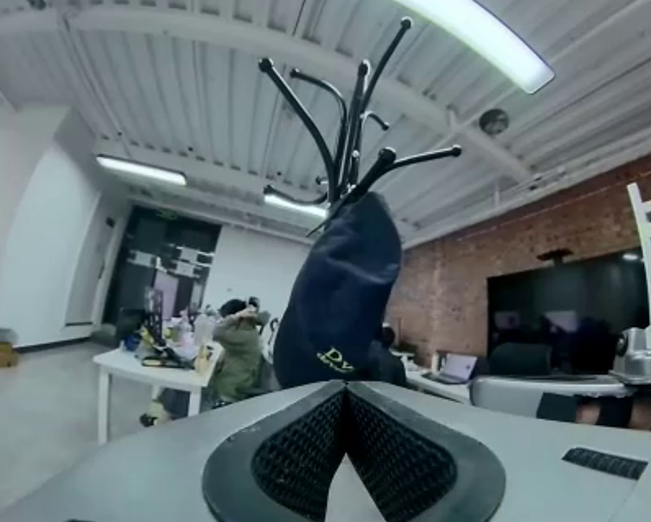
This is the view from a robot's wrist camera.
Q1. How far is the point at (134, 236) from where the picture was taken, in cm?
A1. 371.9 centimetres

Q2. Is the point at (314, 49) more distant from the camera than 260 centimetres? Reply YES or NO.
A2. NO

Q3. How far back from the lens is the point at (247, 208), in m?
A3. 3.705 metres

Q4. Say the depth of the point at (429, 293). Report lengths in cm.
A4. 307.4 centimetres

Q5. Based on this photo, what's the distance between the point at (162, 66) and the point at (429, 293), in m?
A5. 3.733 metres

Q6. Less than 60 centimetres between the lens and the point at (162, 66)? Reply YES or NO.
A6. NO

